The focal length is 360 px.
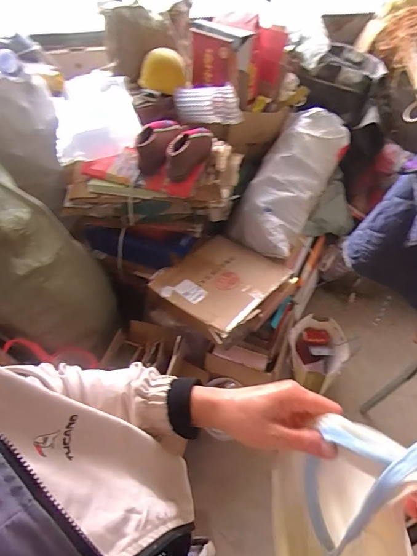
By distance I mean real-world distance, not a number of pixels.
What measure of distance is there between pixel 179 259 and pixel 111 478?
130.3cm

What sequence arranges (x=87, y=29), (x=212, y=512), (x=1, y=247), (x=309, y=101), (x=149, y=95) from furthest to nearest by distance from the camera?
(x=87, y=29)
(x=309, y=101)
(x=149, y=95)
(x=212, y=512)
(x=1, y=247)

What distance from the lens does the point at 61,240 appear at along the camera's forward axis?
4.225 ft

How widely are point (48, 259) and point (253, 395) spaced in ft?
3.445

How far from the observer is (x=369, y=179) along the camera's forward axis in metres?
1.900

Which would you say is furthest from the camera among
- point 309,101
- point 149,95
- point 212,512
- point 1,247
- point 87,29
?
point 87,29

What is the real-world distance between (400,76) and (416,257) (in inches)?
49.37

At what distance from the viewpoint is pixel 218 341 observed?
1.273m

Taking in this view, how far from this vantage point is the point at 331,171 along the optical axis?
1.699 m

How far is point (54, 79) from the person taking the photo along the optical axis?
146.5 centimetres

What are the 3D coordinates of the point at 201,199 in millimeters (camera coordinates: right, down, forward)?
(-27, -296, 1373)

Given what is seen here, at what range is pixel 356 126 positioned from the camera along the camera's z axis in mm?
1771

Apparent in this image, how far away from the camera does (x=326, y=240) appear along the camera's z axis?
181.8cm

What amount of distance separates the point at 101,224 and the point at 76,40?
1.057 metres

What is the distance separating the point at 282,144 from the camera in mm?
1618

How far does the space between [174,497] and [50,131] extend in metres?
1.407

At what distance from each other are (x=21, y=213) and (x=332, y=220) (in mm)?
1315

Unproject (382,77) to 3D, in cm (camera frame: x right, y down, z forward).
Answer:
(82.7, -94.9, 172.3)

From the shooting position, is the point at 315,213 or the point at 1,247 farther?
the point at 315,213

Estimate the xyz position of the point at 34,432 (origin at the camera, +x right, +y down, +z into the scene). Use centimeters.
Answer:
(-13.8, 12.3, 28.8)

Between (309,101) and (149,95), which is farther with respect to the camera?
(309,101)

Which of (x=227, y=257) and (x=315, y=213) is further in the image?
(x=315, y=213)

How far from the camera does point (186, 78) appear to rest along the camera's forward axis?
1.605 m
